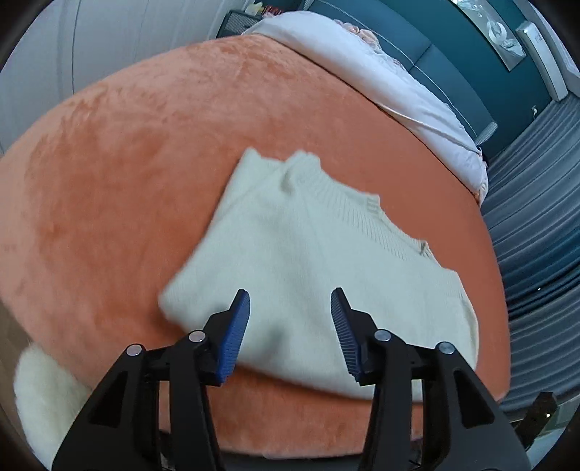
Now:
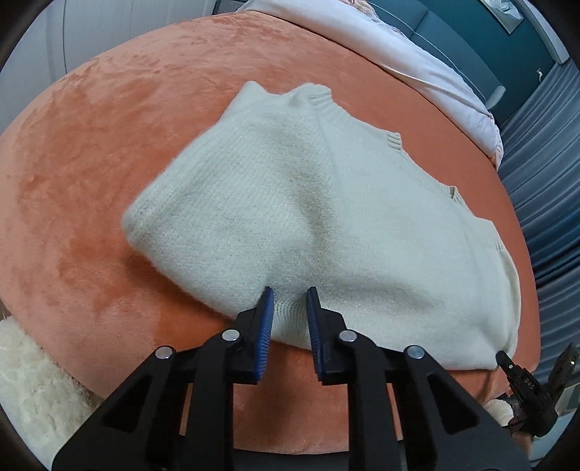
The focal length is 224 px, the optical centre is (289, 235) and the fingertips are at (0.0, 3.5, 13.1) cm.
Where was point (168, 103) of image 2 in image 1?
[176, 166]
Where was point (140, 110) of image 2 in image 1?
[151, 171]
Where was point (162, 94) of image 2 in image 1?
[170, 153]
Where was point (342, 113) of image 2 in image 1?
[328, 185]
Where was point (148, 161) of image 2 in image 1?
[163, 233]
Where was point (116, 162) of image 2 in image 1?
[134, 230]
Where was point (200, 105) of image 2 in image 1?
[205, 172]
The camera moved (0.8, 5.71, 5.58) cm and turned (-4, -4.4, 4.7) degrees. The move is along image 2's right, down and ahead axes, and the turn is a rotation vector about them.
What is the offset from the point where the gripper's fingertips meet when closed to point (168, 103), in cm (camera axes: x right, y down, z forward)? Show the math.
Match in image 1: (176, 166)
Lens distortion: too large to triangulate
Depth ≈ 19.3 cm
Right of the camera ≈ -13.7 cm
Down from the camera ≈ -15.0 cm
Offset = (right, down, depth) - fingertips = (-13.7, -15.0, 19.3) - (0.0, 3.5, 13.1) = (-13.7, -18.5, 6.2) cm
Is that point where the fingertips would close? no
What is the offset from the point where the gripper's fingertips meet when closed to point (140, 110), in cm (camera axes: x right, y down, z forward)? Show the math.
Match in image 1: (151, 171)
Lens distortion: too large to triangulate
Depth ≈ 17.5 cm
Right of the camera ≈ -16.4 cm
Down from the camera ≈ -13.7 cm
Offset = (right, down, depth) - fingertips = (-16.4, -13.7, 17.5) - (0.0, 3.5, 13.1) = (-16.4, -17.2, 4.4) cm
Is that point where the fingertips would close? no
